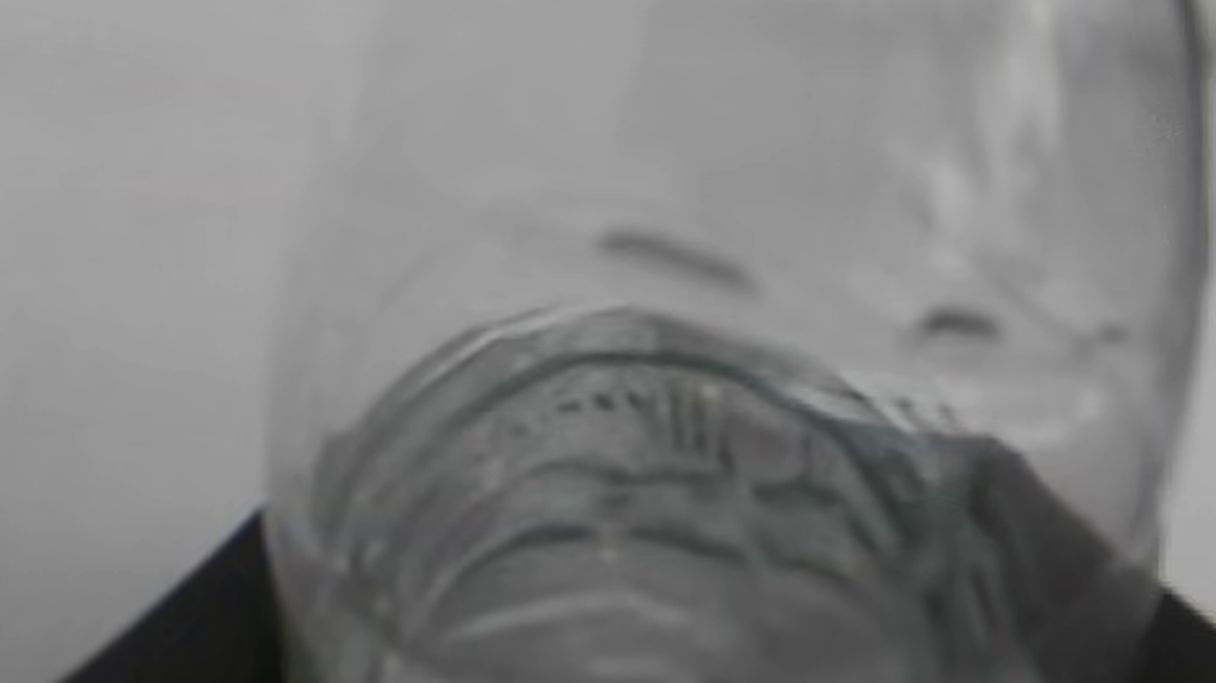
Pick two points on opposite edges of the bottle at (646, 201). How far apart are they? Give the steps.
Actual size ≈ 20.5 cm
Edges: (315, 198), (1205, 208)
Apparent size = √((1205 - 315)² + (208 - 198)²) = 890 px
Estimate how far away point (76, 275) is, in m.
0.23
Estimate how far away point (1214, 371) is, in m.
0.25
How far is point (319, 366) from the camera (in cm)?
22.1
